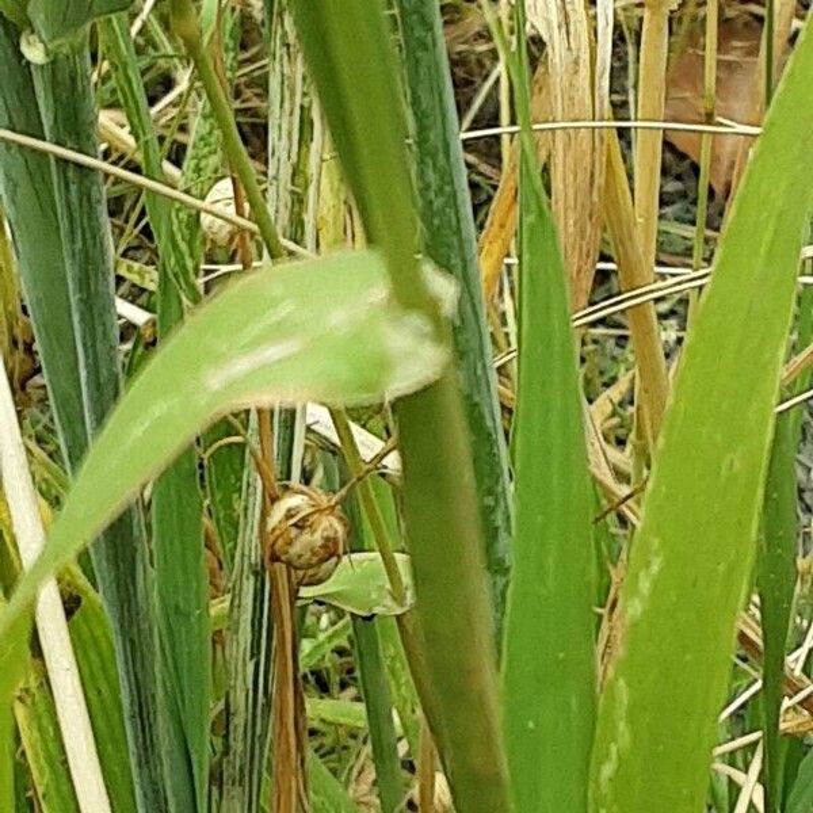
Operator: For a two-finger grasp, how wide is the thin dried stalk at 634,279 in millimeters? Leave out the unit.
Robot: 3
